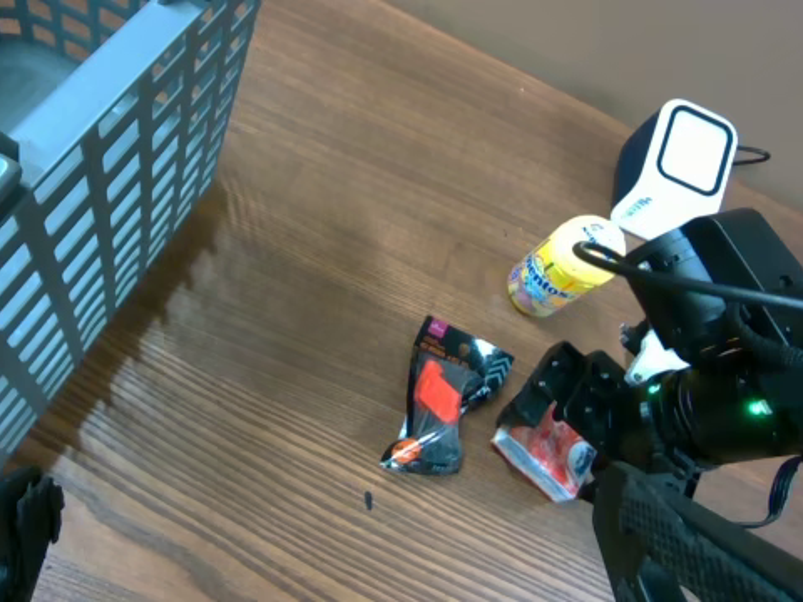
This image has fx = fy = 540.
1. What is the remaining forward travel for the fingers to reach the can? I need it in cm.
34.3 cm
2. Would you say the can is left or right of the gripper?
right
